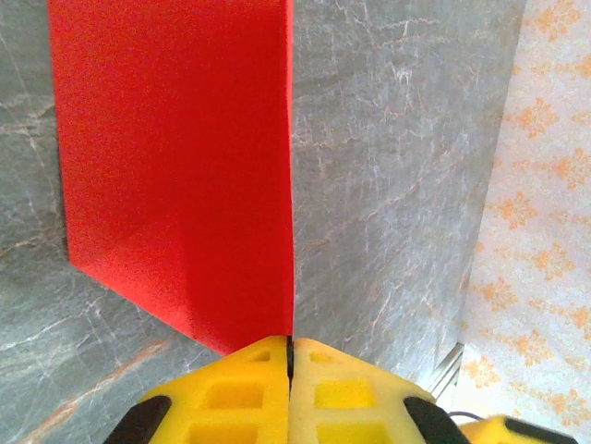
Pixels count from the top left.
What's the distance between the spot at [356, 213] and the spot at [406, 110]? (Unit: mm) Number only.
91

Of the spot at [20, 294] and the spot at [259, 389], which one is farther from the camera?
spot at [20, 294]

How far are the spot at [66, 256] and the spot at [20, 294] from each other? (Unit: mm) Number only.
15

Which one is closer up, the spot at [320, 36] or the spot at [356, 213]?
spot at [320, 36]

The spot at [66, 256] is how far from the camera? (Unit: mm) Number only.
106

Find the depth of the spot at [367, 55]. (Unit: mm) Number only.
211

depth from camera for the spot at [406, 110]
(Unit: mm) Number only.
266

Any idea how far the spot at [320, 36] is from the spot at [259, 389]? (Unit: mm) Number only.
163

